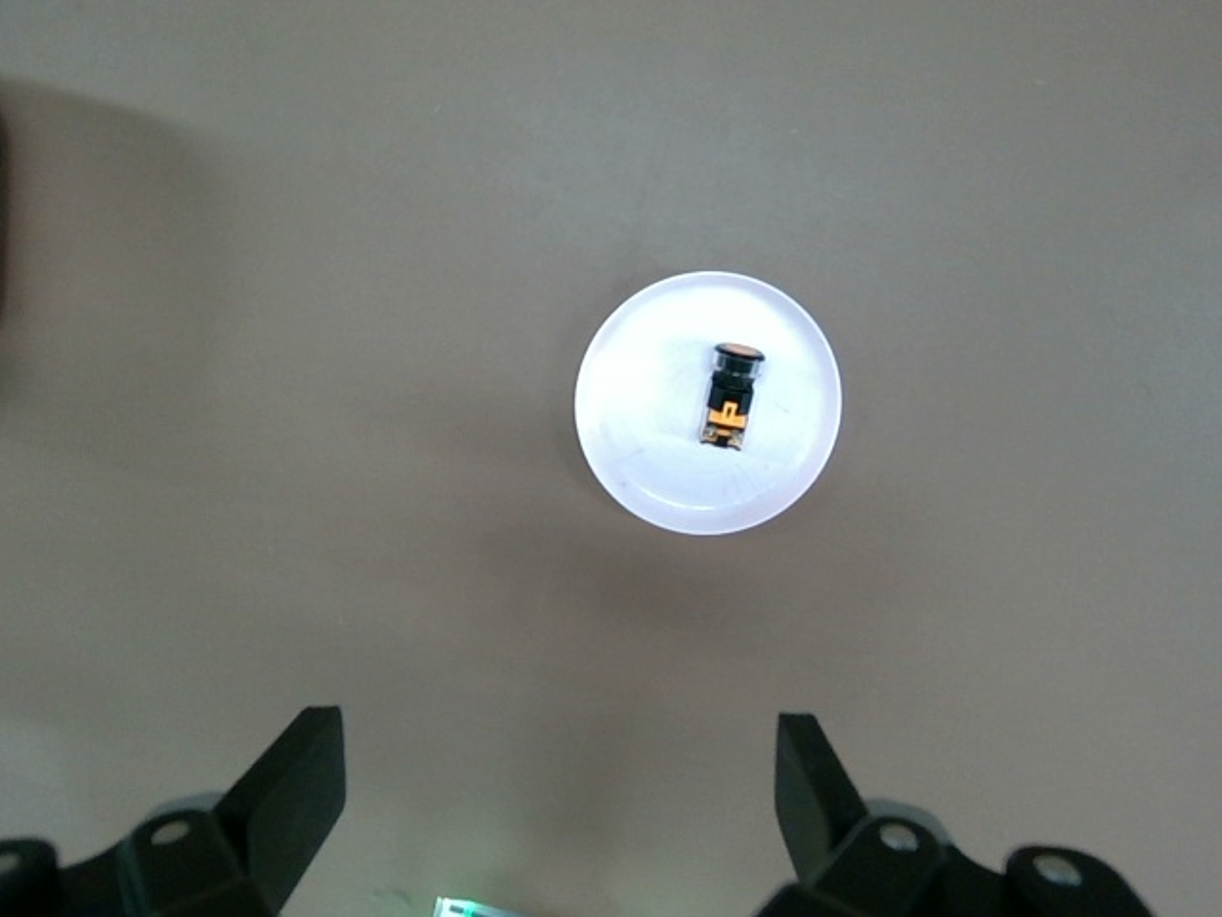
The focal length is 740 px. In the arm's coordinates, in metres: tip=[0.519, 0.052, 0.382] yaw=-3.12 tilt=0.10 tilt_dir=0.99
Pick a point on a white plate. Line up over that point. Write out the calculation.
White plate: at (652, 449)
Where the gripper would land: (624, 441)
Offset right in the picture ≈ 0.021 m
Offset up in the picture ≈ -0.006 m
Picture right, in the arm's axes = (cos(yaw), sin(yaw)) = (cos(-3.12), sin(-3.12)) = (-1.000, -0.022)
Picture up, in the arm's axes = (-sin(yaw), cos(yaw)) = (0.022, -1.000)
Move = offset right × picture right + offset up × picture up = 0.021 × (-1.000, -0.022) + (-0.006) × (0.022, -1.000) = (-0.021, 0.006) m
Goal = tip + move = (0.519, 0.052) + (-0.021, 0.006) = (0.498, 0.058) m
Length of the move = √((-0.021)² + 0.006²) = 0.022 m
Lined up before moving (within 0.02 m)? 0.022 ≥ 0.02, so no
